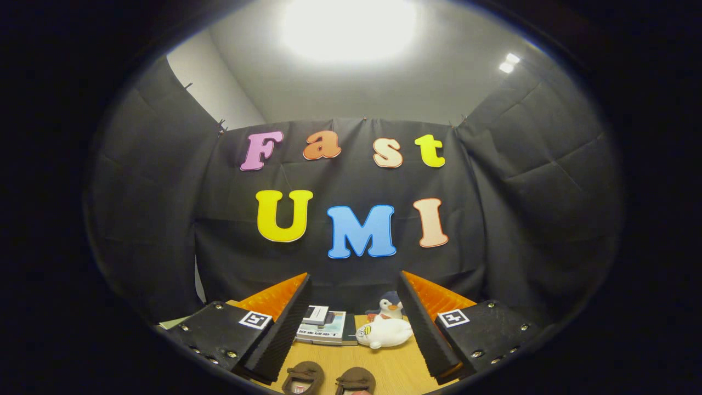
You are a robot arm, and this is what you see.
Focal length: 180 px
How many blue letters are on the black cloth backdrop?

One

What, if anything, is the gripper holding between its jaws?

The gripper is open and isn't holding anything.

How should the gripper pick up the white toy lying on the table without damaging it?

Grip it gently around the body

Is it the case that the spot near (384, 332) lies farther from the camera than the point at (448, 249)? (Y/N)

N

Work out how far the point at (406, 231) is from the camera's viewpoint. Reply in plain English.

Roughly 0.913 metres.

